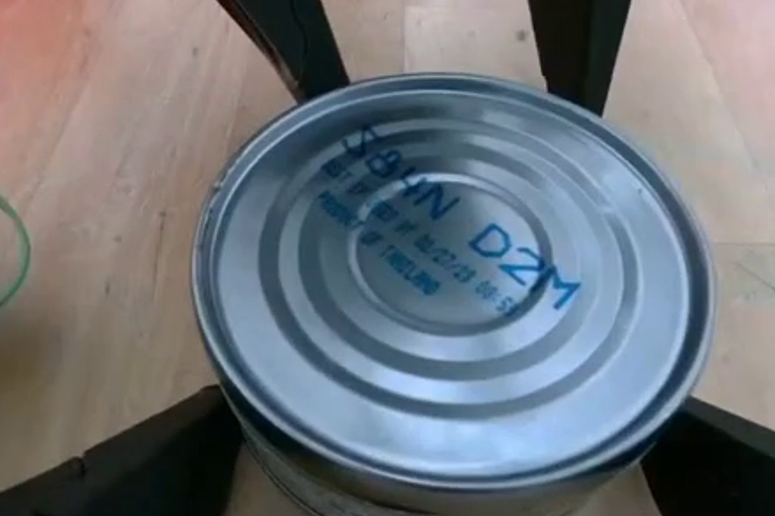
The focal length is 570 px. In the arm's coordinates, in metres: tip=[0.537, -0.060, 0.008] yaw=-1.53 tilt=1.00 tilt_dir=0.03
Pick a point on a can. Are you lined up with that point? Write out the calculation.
Can: at (455, 293)
Going straight down, the gripper lands at: (434, 406)
Offset right in the image: about -0.001 m
Offset up in the image: about -0.001 m
Image right, in the arm's axes = (cos(yaw), sin(yaw)) = (cos(-1.53), sin(-1.53)) = (0.041, -0.999)
Image up, in the arm's axes = (-sin(yaw), cos(yaw)) = (0.999, 0.041)
Move = offset right * image right + offset up * image up = -0.001 * (0.041, -0.999) + (-0.001) * (0.999, 0.041) = (-0.001, 0.001) m
Target = tip + move = (0.537, -0.060) + (-0.001, 0.001) = (0.536, -0.059) m
Distance to move = sqrt((-0.001)^2 + 0.001^2) = 0.001 m
Lined up (within 0.02 m)? 0.001 < 0.02, so yes
